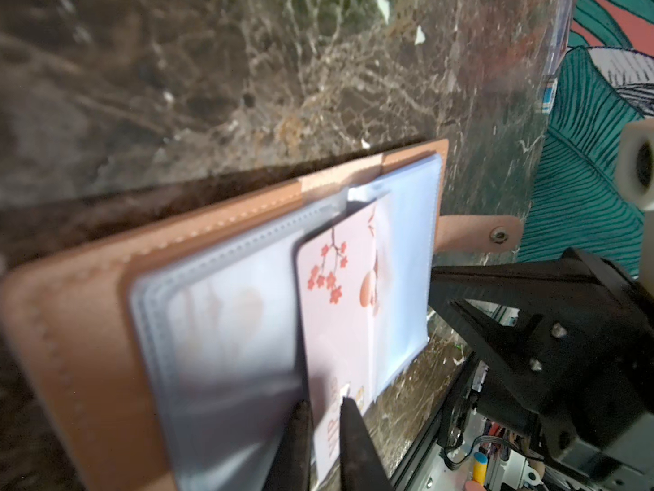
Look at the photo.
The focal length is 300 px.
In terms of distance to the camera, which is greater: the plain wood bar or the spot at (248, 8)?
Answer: not in the image
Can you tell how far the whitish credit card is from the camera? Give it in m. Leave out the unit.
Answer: 0.095
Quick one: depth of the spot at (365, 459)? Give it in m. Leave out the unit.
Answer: 0.069
